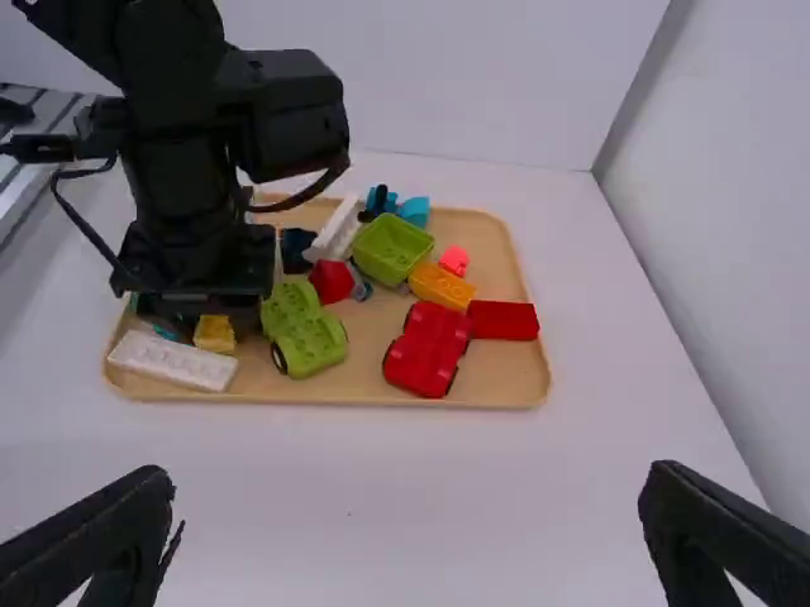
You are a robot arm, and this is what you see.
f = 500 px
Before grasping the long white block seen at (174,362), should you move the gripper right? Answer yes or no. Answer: No
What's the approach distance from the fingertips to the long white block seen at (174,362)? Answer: About 26.8 cm
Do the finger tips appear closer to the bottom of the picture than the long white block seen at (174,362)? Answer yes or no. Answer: Yes
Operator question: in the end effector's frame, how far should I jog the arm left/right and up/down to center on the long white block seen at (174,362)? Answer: 18.9 cm left; 13.9 cm down
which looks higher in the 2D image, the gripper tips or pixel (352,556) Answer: The gripper tips
